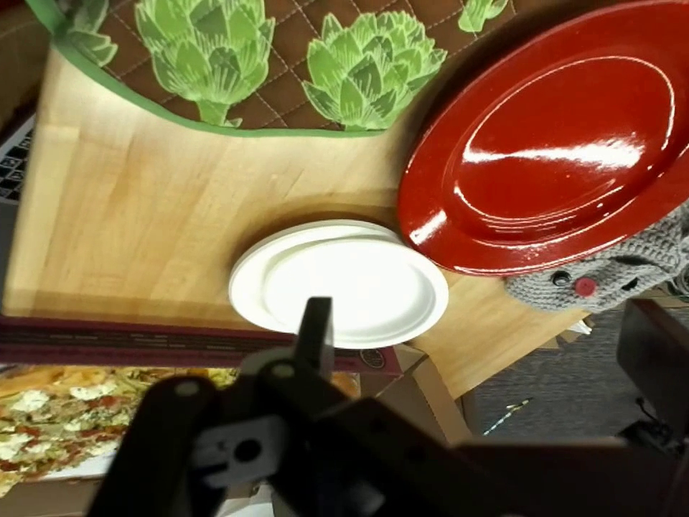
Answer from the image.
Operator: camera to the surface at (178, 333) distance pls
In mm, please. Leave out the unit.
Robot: 481
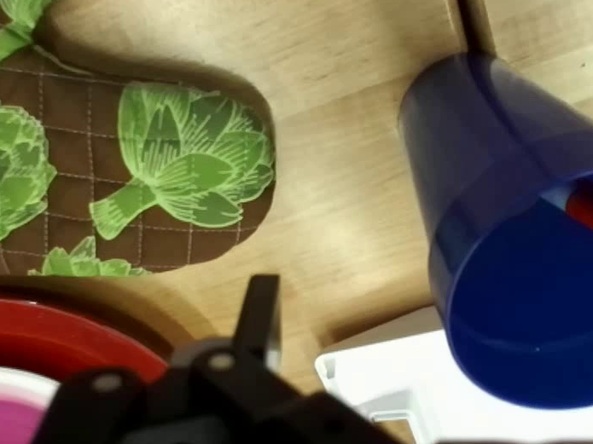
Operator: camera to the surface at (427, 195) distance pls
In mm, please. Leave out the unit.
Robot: 216
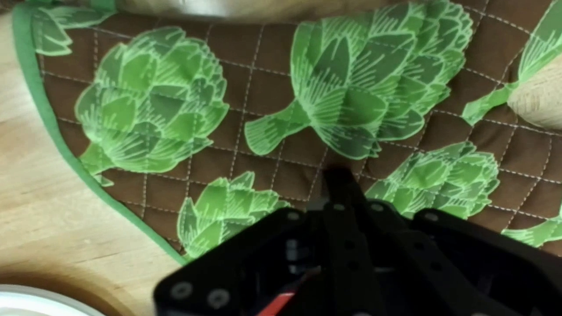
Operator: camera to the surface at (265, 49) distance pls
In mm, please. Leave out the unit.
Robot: 137
